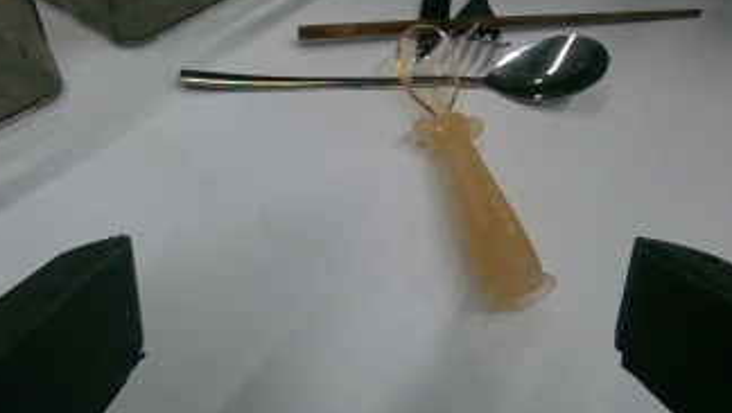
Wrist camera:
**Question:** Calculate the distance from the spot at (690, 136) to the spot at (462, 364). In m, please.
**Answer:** 0.166

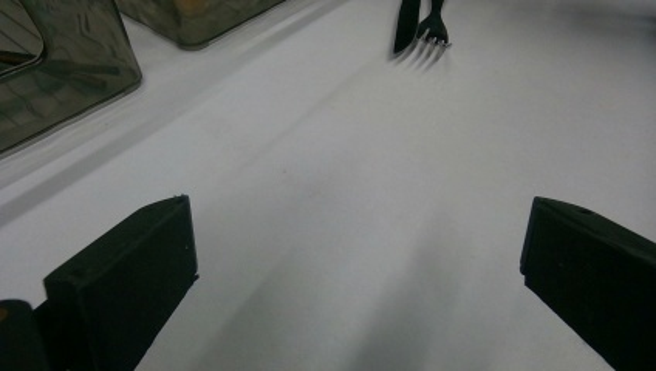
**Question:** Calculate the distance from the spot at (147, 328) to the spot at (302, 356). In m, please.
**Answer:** 0.057

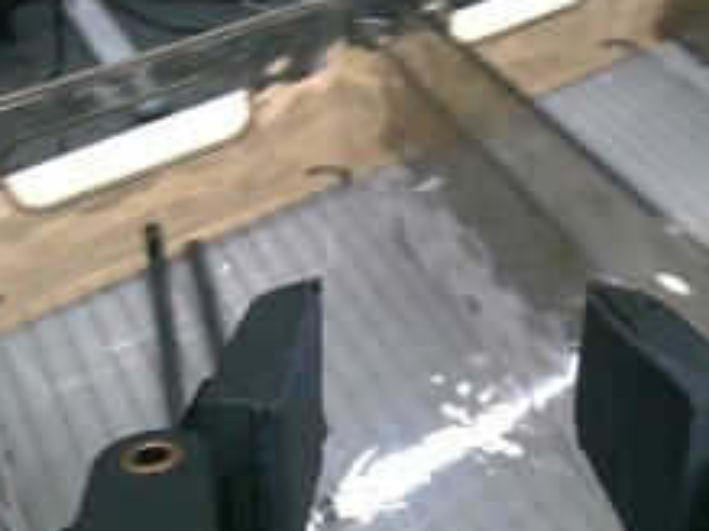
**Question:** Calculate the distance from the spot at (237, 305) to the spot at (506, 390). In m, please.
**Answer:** 0.097

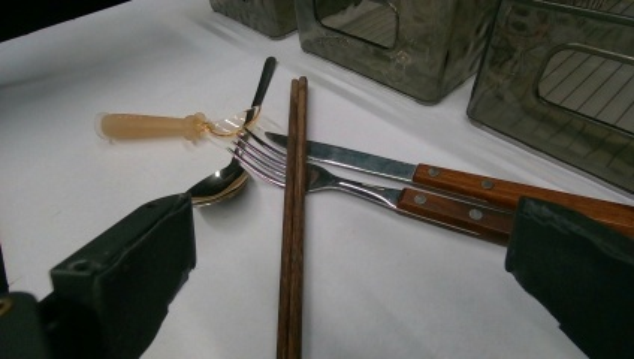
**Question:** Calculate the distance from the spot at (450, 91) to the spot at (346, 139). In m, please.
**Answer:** 0.086

